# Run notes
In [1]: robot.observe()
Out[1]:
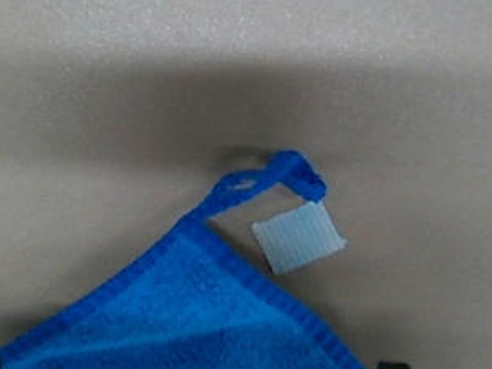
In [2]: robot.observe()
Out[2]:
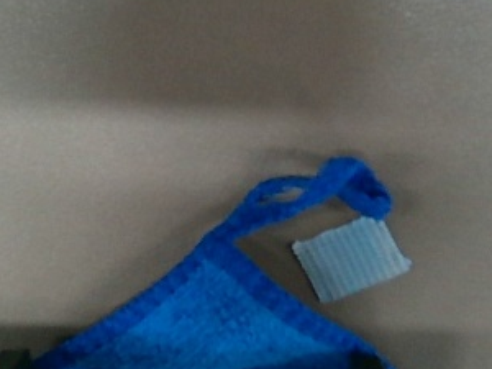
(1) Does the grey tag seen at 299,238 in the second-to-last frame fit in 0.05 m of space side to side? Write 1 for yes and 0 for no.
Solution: 1
